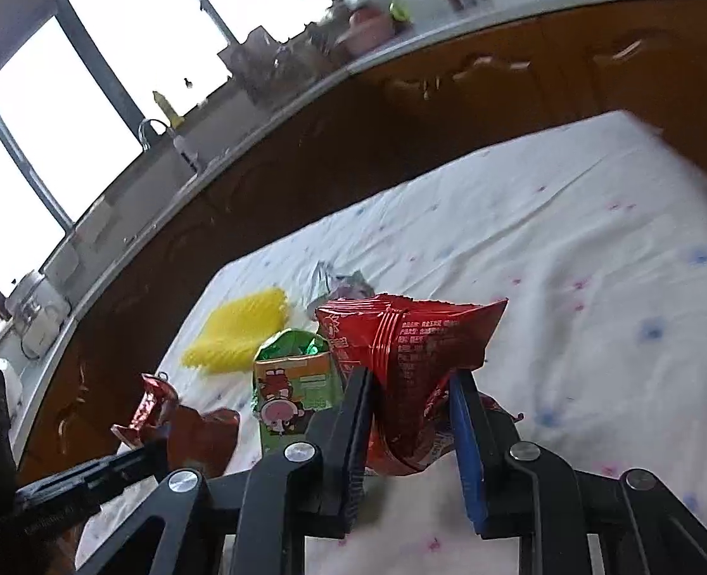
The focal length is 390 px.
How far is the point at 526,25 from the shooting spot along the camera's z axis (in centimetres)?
60.5

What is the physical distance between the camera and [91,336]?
4.006ft

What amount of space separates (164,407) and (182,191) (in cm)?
125.7

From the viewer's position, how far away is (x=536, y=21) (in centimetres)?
57.9

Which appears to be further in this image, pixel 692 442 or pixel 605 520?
pixel 692 442

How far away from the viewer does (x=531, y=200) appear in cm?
29.3

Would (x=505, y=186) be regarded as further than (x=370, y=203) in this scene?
No

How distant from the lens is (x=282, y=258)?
1.715 ft

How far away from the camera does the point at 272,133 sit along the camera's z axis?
1333 millimetres

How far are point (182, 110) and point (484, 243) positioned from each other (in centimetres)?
185.9

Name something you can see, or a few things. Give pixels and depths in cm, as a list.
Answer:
- crumpled red wrapper [406,342]: 11.5 cm

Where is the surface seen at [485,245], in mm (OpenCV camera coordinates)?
(103, -33, 291)

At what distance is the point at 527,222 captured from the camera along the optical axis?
27.9cm

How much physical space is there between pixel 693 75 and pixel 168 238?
152.7 cm

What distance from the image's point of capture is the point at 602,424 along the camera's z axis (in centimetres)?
14.6

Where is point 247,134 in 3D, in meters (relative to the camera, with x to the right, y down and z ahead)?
(-0.455, -0.623, 1.491)

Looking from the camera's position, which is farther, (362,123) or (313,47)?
(313,47)

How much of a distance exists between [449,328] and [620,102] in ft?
2.451
